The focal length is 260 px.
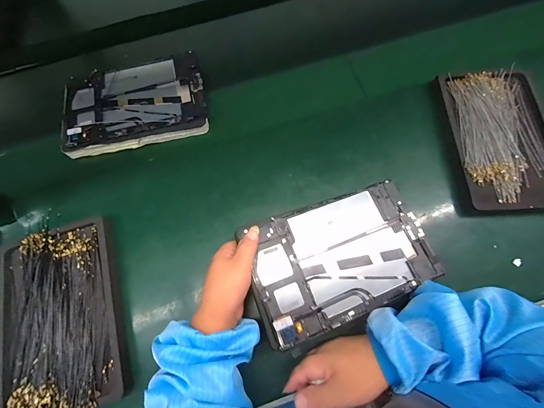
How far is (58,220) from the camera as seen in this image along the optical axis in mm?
391

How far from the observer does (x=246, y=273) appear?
315 mm

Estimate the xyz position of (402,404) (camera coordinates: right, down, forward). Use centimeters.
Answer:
(12.1, 18.7, 24.0)

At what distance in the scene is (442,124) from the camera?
1.386ft

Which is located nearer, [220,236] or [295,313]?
[295,313]

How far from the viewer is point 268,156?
445 mm

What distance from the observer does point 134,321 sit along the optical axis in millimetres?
359

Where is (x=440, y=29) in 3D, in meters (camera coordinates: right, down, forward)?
(0.389, -0.403, 0.597)

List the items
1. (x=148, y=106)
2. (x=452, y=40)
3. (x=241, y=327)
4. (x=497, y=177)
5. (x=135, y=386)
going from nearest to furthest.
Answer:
(x=241, y=327), (x=135, y=386), (x=497, y=177), (x=148, y=106), (x=452, y=40)

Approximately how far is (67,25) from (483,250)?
1.09 meters

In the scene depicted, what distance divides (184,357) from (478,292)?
316 mm

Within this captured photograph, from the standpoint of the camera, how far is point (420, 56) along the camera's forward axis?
66.8cm

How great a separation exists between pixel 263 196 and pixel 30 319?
1.195 ft

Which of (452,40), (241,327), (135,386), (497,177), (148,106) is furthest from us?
(452,40)

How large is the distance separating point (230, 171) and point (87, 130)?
25.2cm

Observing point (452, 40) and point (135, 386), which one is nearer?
point (135, 386)

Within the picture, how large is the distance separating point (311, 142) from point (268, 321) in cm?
29.1

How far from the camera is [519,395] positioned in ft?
0.65

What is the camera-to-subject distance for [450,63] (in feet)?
2.13

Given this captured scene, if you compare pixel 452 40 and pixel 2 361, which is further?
pixel 452 40

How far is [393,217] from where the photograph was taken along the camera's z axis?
364 mm

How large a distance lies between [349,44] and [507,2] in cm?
86.3

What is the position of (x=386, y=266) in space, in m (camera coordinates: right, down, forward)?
(0.153, 0.083, 0.344)
